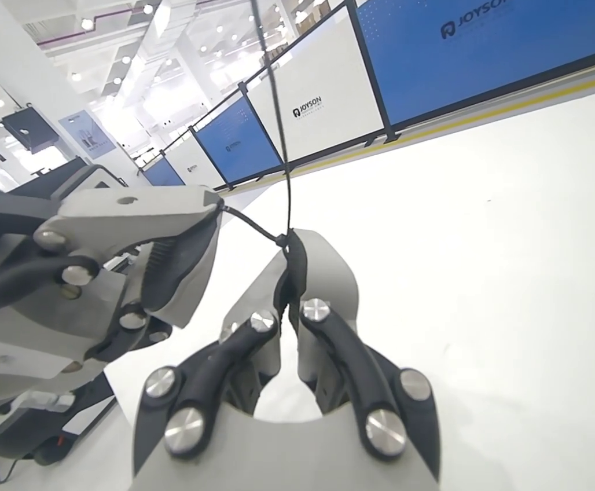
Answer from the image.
Taking 1 m as the threshold, is the point at (235, 155) beyond it from the camera? Write 1 for yes and 0 for no.
1
Tell me: the point at (452, 94) or the point at (585, 403), which is nearer the camera?
the point at (585, 403)
Would the point at (492, 477) be farther from the viewpoint than the point at (110, 113)? Write 1 for yes and 0 for no.
0
